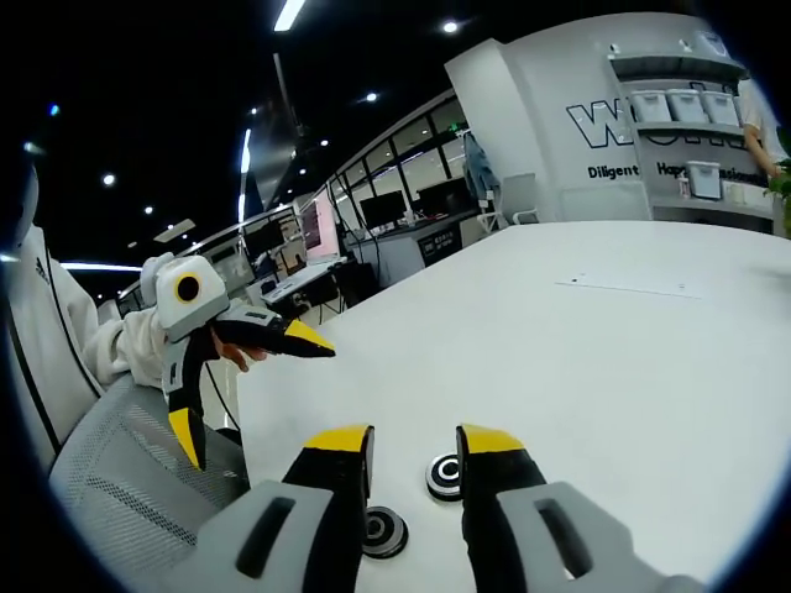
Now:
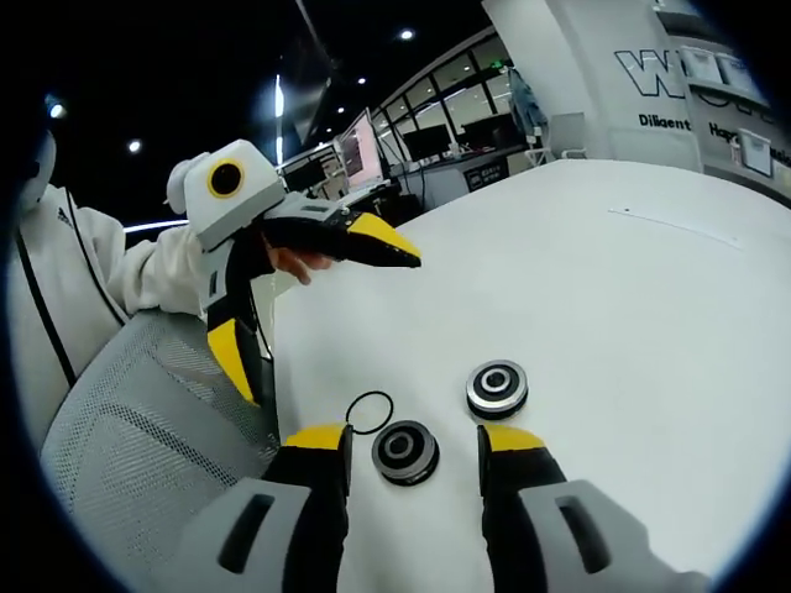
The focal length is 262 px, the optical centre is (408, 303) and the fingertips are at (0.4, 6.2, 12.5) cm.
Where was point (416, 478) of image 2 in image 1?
[390, 552]
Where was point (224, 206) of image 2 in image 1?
[185, 310]
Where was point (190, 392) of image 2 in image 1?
[164, 466]
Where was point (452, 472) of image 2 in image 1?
[422, 542]
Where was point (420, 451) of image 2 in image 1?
[391, 532]
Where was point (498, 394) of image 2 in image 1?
[453, 481]
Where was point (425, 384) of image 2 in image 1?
[390, 471]
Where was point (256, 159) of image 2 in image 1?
[211, 276]
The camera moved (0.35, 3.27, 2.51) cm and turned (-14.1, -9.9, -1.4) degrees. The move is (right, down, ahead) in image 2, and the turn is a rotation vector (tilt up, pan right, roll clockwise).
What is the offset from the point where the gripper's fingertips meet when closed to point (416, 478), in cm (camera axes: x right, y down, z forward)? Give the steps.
Match in image 1: (390, 552)
Lens distortion: too large to triangulate
Depth ≈ 13.2 cm
Right of the camera ≈ 0.5 cm
Down from the camera ≈ 10.5 cm
From the fingertips = (right, down, depth) − fingertips = (0.5, 10.5, 13.2) − (0.4, 6.2, 12.5) = (0.1, 4.3, 0.7) cm
Between the fingers? no
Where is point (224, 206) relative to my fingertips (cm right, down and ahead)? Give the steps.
Match in image 1: (185, 310)
Lens distortion: too large to triangulate
Depth ≈ 13.9 cm
Right of the camera ≈ -12.7 cm
Down from the camera ≈ -6.7 cm
From the fingertips = (right, down, depth) − fingertips = (-12.7, -6.7, 13.9) − (0.4, 6.2, 12.5) = (-13.1, -12.9, 1.4) cm
Between the fingers? no
